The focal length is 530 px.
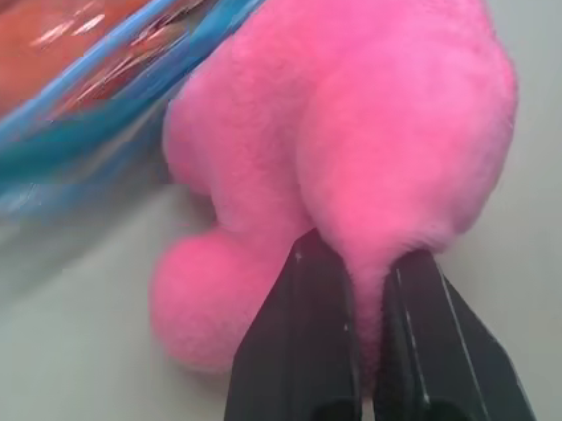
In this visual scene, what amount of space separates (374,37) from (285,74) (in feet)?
0.06

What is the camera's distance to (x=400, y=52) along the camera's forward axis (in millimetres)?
87

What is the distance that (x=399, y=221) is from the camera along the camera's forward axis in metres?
0.07

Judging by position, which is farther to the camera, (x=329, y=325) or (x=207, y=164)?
(x=207, y=164)

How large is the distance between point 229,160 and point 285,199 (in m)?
0.01

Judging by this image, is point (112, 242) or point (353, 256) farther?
point (112, 242)

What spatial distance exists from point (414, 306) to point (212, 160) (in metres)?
0.06

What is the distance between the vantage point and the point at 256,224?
108 mm

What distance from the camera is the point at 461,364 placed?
6.1 centimetres

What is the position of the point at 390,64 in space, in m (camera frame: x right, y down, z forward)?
(0.018, -0.024, 0.085)

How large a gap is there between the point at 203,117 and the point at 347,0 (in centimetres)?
3.9

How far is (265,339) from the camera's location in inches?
2.54

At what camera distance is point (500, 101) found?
0.09m

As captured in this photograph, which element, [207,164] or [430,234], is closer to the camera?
[430,234]

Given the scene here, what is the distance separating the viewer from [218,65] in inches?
4.42

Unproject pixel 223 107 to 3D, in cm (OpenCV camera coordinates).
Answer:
(-1.2, -2.1, 10.9)

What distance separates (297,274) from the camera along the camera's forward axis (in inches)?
2.77

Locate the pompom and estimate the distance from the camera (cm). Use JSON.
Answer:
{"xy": [350, 139], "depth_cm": 8.1}
